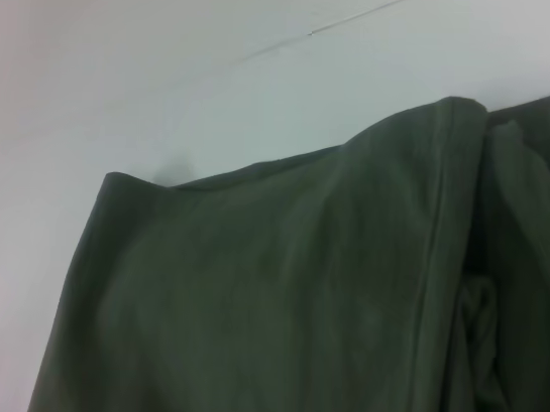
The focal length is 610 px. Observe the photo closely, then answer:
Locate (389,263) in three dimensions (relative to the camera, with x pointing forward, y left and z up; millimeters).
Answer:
(208, -39, -20)

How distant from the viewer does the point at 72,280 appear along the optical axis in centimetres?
30.8

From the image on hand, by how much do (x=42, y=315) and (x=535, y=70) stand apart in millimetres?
317

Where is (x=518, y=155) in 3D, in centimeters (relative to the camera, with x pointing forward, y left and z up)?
(21.3, -8.5, 1.8)

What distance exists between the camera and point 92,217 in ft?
1.085

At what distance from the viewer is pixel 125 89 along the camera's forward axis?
450mm

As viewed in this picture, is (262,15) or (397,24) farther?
(262,15)

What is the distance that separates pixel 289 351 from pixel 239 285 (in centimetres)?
4.4

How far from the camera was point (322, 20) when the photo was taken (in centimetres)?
35.0

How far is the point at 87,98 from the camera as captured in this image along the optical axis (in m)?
0.479

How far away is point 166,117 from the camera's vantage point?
0.405 metres

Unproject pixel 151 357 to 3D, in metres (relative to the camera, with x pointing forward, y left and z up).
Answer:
(0.261, 0.052, -0.065)

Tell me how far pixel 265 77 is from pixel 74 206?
0.167m

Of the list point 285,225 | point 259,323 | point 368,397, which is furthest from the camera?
point 285,225

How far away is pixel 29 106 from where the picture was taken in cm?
53.5

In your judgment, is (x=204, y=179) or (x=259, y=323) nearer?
(x=259, y=323)

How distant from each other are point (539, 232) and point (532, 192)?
1.4cm

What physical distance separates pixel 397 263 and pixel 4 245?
1.157 ft

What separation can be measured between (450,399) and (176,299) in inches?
5.17

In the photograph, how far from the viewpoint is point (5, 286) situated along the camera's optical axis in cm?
43.7

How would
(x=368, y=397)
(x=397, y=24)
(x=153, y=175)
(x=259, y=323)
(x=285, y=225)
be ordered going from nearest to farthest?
(x=368, y=397)
(x=259, y=323)
(x=285, y=225)
(x=397, y=24)
(x=153, y=175)

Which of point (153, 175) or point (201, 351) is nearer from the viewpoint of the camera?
point (201, 351)

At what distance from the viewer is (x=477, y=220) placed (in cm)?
21.1
